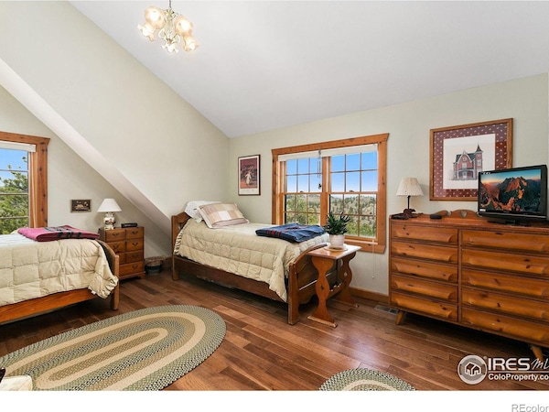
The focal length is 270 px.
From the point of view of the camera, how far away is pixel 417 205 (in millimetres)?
2861

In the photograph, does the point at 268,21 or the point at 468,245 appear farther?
the point at 268,21

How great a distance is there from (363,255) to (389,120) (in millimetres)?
1591

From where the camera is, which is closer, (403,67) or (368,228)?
(403,67)

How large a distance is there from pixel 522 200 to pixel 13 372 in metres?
3.79

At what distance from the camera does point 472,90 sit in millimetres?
2553

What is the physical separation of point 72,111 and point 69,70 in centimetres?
43

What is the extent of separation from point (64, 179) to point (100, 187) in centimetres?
42

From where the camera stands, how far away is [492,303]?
203 centimetres

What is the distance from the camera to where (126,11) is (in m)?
2.91

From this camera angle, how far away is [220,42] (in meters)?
2.97

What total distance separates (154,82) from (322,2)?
2.52 meters

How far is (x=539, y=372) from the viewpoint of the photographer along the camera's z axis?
71.7 inches

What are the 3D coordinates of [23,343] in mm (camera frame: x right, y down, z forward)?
(-2028, 1112, 2217)

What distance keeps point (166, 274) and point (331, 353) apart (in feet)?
9.62

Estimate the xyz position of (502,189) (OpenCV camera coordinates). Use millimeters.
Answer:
(1807, -134, 2132)

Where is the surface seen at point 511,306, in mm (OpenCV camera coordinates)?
(1722, 727, 1953)

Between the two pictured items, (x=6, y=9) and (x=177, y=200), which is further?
(x=177, y=200)

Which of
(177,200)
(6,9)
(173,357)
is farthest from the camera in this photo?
(177,200)

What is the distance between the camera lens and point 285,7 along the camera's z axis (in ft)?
7.80

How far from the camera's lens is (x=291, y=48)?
275 cm

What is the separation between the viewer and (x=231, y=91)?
3.64 m

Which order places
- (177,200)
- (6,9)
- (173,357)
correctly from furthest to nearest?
(177,200), (6,9), (173,357)
